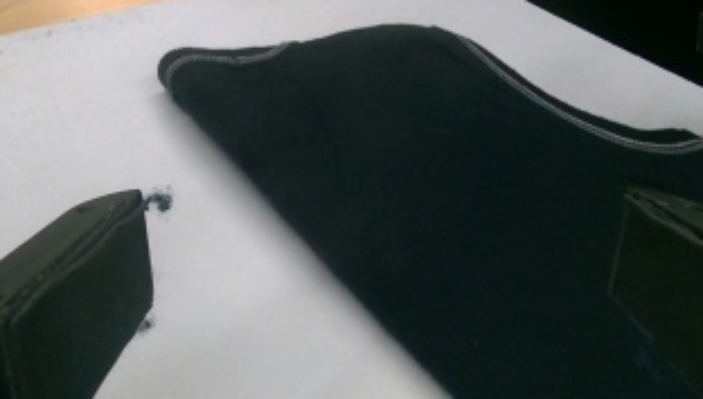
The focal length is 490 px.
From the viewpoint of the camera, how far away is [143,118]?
28.1 cm

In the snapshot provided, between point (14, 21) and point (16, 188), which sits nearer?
point (16, 188)

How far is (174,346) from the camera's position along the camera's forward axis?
0.194m

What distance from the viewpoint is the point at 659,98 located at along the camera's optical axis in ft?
1.324

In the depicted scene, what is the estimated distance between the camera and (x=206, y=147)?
0.273 metres

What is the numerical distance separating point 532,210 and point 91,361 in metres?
0.248

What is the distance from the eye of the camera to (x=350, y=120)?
287 millimetres

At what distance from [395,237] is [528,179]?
4.07 inches

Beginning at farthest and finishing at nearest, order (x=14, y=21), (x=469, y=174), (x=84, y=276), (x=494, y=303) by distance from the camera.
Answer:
(x=14, y=21) → (x=469, y=174) → (x=494, y=303) → (x=84, y=276)

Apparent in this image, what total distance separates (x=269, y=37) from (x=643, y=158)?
26.9cm

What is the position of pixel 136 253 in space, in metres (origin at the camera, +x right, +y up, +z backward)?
(-0.038, -0.010, -0.085)

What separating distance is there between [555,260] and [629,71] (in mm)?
265

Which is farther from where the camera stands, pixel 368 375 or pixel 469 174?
pixel 469 174

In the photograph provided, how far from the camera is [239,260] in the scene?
0.227m

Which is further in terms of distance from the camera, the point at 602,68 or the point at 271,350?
the point at 602,68

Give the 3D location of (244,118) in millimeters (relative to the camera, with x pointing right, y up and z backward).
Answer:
(-58, 44, -263)

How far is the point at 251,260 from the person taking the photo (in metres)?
0.228

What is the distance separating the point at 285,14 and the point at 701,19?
0.941ft

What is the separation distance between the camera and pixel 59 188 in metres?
0.236

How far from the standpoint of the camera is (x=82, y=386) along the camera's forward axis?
70mm

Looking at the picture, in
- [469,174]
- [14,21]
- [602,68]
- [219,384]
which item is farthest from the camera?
[602,68]

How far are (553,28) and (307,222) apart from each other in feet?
1.176

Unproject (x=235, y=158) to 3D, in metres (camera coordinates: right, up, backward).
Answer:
(-0.061, 0.021, -0.254)
